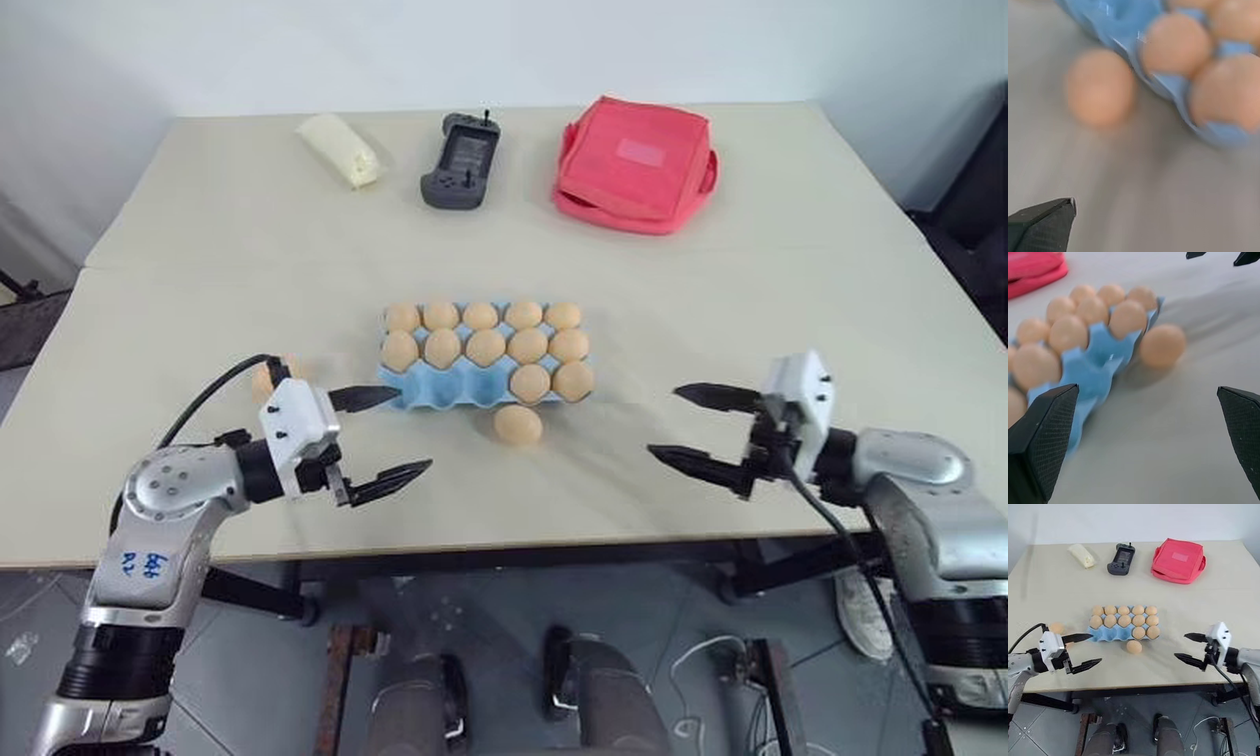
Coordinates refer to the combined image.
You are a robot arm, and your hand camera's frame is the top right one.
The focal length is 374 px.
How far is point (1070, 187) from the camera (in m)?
0.200
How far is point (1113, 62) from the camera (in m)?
0.206
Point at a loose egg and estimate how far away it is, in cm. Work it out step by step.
Location: (1101, 87)
Edge pixels: (1091, 126), (1109, 51)
Apparent span = √((1109 − 1091)² + (126 − 51)²) = 77 px
Actual span ≈ 4.3 cm
Distance = focal length × actual span ÷ apparent span = 374 × 4.3 ÷ 77 = 20.9 cm
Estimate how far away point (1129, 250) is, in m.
0.171
